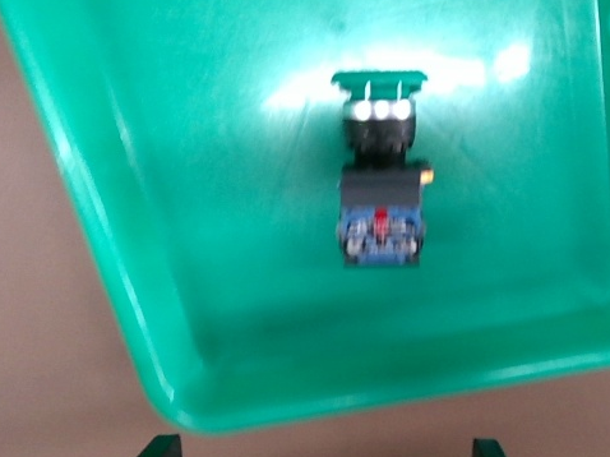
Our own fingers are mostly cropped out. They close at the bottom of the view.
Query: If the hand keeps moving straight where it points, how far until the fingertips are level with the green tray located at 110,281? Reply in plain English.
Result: Approx. 60 mm.
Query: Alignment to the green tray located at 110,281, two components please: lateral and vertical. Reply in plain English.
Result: Adjust 101 mm left and 49 mm up.
